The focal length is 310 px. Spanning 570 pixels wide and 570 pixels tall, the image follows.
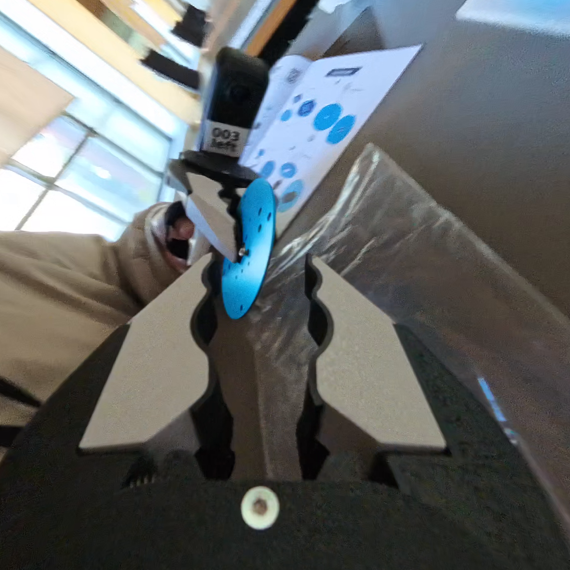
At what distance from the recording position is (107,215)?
2762 mm

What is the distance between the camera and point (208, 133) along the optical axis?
0.911 ft

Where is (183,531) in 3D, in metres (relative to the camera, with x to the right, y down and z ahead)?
(-0.015, 0.037, 0.045)

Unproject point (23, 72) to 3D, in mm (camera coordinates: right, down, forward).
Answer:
(-2337, -1878, 2671)

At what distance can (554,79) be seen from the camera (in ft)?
0.59

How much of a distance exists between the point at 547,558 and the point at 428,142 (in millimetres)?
231

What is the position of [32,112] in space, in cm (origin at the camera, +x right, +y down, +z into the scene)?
(-208.9, -140.4, 246.3)

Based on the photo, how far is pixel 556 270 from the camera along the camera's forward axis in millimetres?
139

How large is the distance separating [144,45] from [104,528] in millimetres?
5876

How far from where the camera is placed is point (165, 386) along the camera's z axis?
0.07 meters

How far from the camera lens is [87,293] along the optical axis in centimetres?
35.4

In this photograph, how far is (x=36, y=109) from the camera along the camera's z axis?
2.51 meters

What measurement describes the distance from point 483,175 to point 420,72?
0.14 meters

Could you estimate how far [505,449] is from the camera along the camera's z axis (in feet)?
0.21

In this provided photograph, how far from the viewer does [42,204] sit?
2315 millimetres

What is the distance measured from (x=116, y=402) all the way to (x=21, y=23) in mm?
5168

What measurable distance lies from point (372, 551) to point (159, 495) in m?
0.03

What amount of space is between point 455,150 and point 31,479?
0.803 feet
